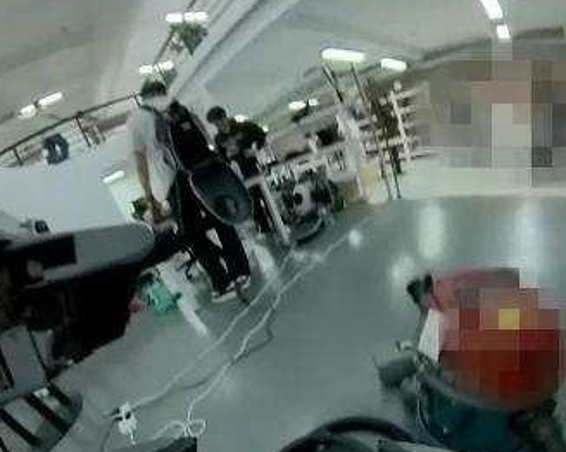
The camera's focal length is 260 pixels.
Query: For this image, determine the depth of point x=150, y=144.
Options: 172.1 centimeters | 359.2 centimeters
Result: 172.1 centimeters
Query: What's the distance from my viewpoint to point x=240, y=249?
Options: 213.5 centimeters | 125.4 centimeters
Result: 213.5 centimeters
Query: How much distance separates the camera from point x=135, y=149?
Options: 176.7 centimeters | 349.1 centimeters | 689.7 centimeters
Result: 176.7 centimeters
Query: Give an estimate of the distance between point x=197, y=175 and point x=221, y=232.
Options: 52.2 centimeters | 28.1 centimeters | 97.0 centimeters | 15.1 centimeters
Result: 52.2 centimeters
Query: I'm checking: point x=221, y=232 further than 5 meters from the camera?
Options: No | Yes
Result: No
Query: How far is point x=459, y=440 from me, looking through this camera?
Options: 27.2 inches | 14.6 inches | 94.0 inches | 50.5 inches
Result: 14.6 inches
